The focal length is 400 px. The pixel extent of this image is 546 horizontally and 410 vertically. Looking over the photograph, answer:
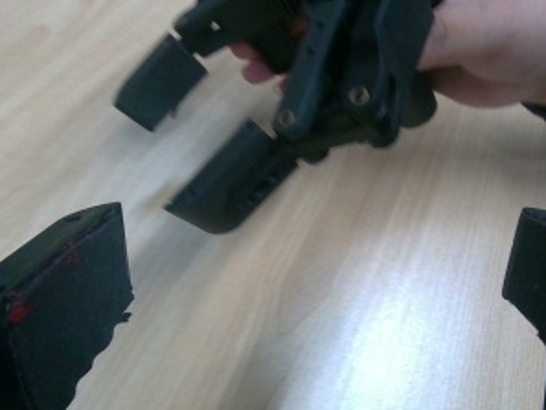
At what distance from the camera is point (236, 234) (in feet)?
0.676

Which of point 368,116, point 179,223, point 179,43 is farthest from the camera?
point 179,223

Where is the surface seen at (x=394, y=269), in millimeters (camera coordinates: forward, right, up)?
(211, 65, -34)

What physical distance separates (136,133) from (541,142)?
27.9 cm

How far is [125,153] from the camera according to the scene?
220 mm

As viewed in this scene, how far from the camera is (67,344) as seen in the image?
0.066 meters

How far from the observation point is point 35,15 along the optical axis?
0.869 feet

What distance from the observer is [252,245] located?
0.204 metres

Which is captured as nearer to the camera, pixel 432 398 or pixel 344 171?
pixel 432 398

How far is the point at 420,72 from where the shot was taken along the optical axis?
0.182m

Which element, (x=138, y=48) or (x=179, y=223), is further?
(x=138, y=48)

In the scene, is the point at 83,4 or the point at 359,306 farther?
the point at 83,4

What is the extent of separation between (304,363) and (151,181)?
0.120 m

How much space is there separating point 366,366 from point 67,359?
0.147 m

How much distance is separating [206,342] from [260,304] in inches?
1.18

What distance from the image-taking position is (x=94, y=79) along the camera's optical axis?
0.244 meters

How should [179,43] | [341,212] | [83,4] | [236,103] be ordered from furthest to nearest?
1. [83,4]
2. [236,103]
3. [341,212]
4. [179,43]

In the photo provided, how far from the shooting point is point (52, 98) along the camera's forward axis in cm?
23.2

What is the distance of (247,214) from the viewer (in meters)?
0.132

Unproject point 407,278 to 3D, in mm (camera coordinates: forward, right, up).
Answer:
(209, 71, -39)

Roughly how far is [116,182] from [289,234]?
9.5 centimetres

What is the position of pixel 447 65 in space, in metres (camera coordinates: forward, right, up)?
(0.180, 0.080, 0.064)

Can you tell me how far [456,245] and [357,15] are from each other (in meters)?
0.148
